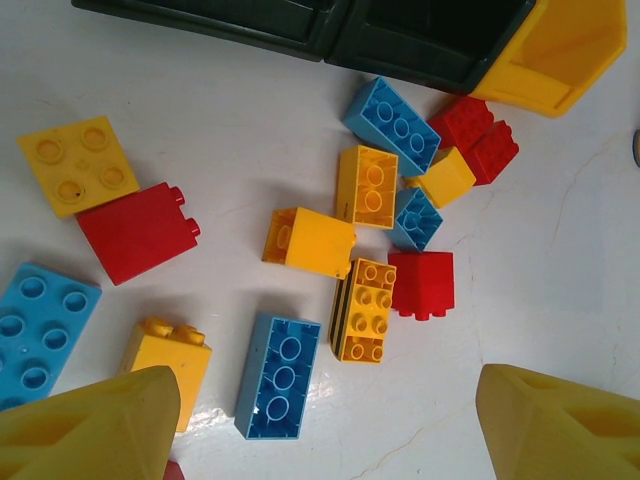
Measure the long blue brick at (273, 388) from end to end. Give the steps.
True span ≈ 6.4 cm
Edge pixels: (263, 439), (288, 318)
Span in pixels = sqrt((288 - 263)^2 + (439 - 318)^2) = 124 px
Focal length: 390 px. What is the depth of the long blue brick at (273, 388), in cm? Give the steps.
Distance = focal length * true span / span in pixels = 390 * 6.4 / 124 = 20.1 cm
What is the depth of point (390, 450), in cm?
27.9
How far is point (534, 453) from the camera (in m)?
0.070
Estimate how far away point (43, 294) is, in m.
0.156
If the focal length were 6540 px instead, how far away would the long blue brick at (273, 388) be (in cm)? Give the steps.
Distance = focal length * true span / span in pixels = 6540 * 6.4 / 124 = 337.5 cm
